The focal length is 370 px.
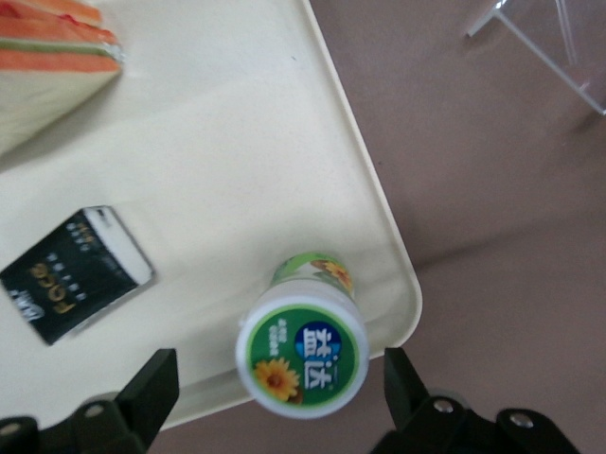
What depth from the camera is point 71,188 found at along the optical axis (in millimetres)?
228

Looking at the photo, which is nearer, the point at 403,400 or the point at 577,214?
the point at 403,400

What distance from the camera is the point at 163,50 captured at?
0.212m

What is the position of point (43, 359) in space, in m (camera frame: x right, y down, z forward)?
(-0.181, 0.091, 0.247)

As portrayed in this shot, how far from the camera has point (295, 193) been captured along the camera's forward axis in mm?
220

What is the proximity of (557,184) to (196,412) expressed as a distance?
10.49 inches

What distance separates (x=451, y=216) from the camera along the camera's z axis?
0.217m

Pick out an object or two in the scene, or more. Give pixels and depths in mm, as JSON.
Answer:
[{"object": "green-and-yellow label", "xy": [301, 352], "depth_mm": 146}, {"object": "tray", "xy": [237, 142], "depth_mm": 218}]

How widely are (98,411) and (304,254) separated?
0.140m

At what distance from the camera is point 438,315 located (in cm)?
22.7

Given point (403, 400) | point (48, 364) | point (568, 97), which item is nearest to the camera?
point (403, 400)

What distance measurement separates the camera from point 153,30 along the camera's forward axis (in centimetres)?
21.1

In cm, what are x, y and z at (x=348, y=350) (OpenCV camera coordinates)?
(1.7, 4.9, 14.5)

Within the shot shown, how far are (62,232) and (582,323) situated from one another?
1.023ft

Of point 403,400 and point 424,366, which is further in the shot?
point 424,366

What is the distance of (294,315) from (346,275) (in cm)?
7.3

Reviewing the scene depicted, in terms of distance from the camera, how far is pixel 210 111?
21.6 centimetres

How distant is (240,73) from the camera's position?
8.34 inches
